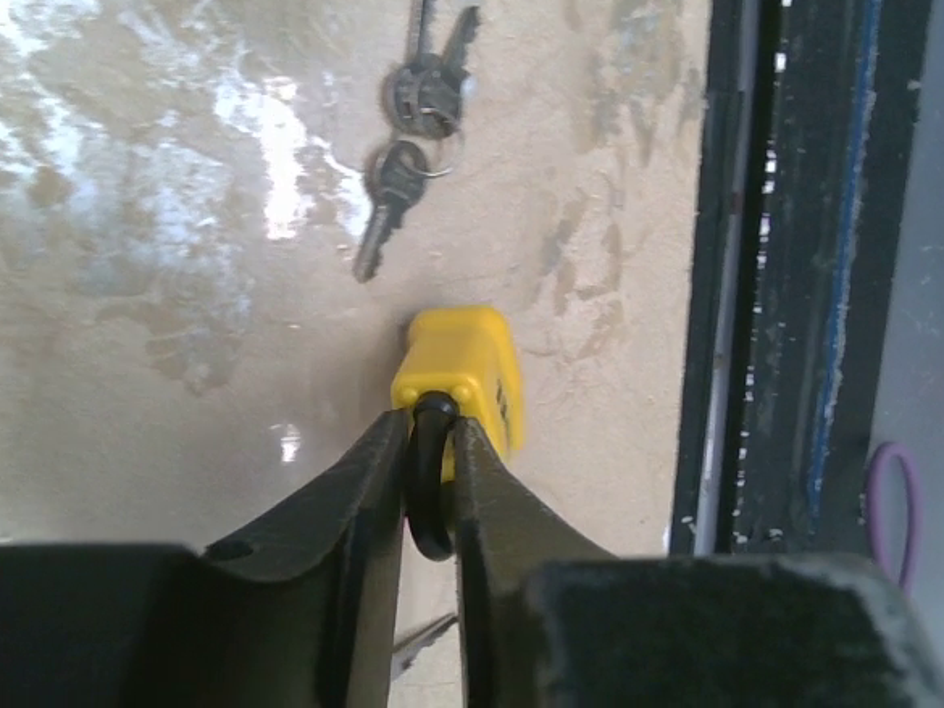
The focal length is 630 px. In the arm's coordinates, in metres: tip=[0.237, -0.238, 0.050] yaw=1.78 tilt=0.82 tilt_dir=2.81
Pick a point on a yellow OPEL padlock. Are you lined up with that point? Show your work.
Yellow OPEL padlock: at (460, 357)
Where the gripper would land if lowered vertically: (367, 390)
Error right in the image ~ 0.009 m
Error up in the image ~ 0.015 m
Image right, in the arm's axes = (cos(yaw), sin(yaw)) = (cos(1.78), sin(1.78)) = (-0.208, 0.978)
Image up, in the arm's axes = (-sin(yaw), cos(yaw)) = (-0.978, -0.208)
Move = error right * image right + error up * image up = 0.009 * (-0.208, 0.978) + 0.015 * (-0.978, -0.208) = (-0.017, 0.006) m
New position = tip + move = (0.237, -0.238) + (-0.017, 0.006) = (0.220, -0.232) m
Distance to move = sqrt((-0.017)**2 + 0.006**2) = 0.018 m
Lined up (within 0.02 m)? 0.018 < 0.02, so yes
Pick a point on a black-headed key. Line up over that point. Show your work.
Black-headed key: at (396, 183)
Where the gripper would land if lowered vertically: (367, 390)
Error right in the image ~ 0.008 m
Error up in the image ~ 0.059 m
Image right, in the arm's axes = (cos(yaw), sin(yaw)) = (cos(1.78), sin(1.78)) = (-0.208, 0.978)
Image up, in the arm's axes = (-sin(yaw), cos(yaw)) = (-0.978, -0.208)
Move = error right * image right + error up * image up = 0.008 * (-0.208, 0.978) + 0.059 * (-0.978, -0.208) = (-0.059, -0.004) m
New position = tip + move = (0.237, -0.238) + (-0.059, -0.004) = (0.178, -0.242) m
Distance to move = sqrt((-0.059)**2 + (-0.004)**2) = 0.059 m
Lined up to begin with (within 0.02 m)? 0.059 >= 0.02, so no
